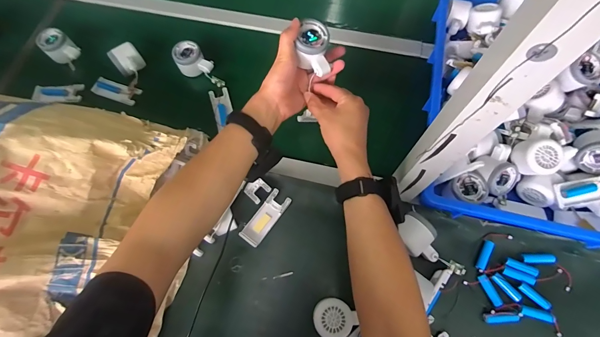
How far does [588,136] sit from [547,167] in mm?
115

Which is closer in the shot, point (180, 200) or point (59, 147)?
point (180, 200)

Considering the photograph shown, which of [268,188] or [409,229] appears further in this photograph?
[268,188]

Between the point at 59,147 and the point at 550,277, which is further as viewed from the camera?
the point at 550,277

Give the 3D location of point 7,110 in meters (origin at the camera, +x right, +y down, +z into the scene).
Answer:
(-0.446, -0.088, 0.469)

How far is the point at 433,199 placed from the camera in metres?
0.487

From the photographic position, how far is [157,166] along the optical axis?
502mm

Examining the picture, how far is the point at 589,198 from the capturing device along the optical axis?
0.507 meters

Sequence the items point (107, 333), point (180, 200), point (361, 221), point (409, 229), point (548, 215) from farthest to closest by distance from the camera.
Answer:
point (548, 215), point (409, 229), point (361, 221), point (180, 200), point (107, 333)

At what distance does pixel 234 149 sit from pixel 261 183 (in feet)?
0.577

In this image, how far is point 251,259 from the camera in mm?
549

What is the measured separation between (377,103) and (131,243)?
0.514 meters

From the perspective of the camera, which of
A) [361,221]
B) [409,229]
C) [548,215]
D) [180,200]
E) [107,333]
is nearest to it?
[107,333]

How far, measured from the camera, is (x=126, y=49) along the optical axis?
2.210 feet

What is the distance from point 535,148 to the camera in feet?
1.608

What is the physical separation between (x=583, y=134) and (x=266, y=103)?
1.801ft

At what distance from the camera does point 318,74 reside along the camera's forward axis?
47.7 centimetres

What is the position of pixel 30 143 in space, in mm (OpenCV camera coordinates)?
(-372, -35, 425)

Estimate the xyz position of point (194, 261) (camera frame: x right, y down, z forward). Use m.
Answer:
(-0.188, 0.166, 0.546)

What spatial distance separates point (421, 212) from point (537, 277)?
20.5 cm

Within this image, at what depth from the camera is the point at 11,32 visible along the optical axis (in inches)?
32.55

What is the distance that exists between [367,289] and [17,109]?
575 mm

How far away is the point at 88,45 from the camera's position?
31.38 inches
